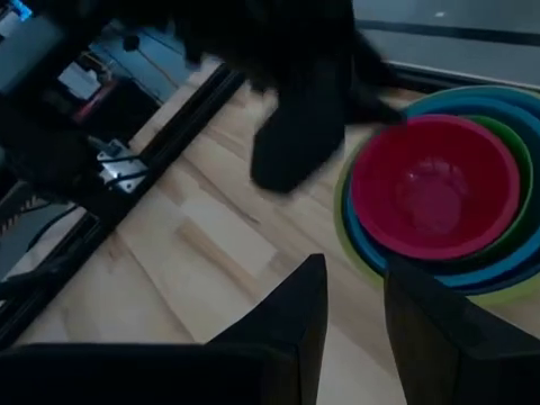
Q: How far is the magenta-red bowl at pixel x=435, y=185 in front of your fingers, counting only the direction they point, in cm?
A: Roughly 20.2cm.
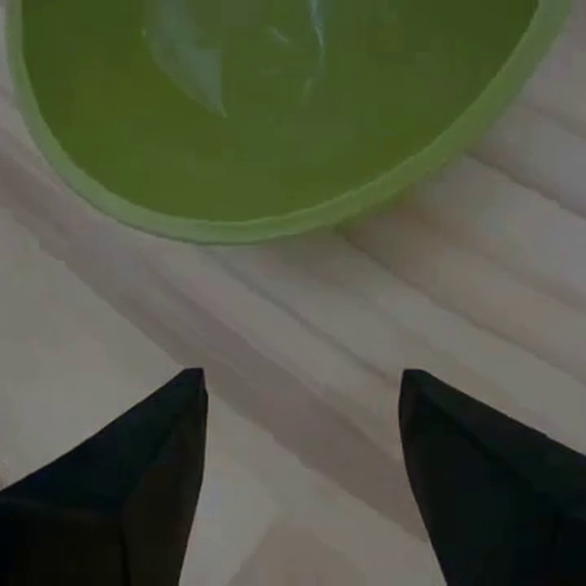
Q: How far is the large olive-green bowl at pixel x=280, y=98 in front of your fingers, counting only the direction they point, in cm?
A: Roughly 15.1cm.
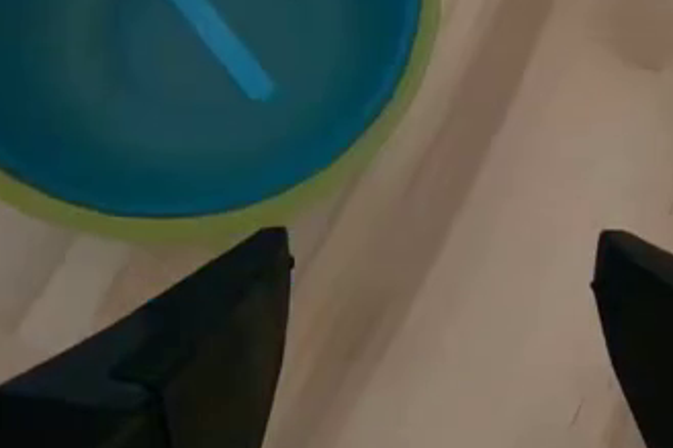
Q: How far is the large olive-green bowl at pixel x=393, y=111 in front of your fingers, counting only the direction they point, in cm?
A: Roughly 13.2cm.
